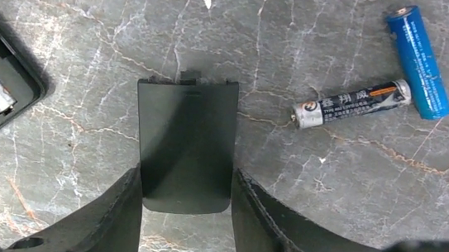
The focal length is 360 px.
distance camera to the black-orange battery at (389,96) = 12.9 centimeters
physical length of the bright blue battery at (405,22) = 4.3 centimeters
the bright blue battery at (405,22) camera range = 11.9 centimeters
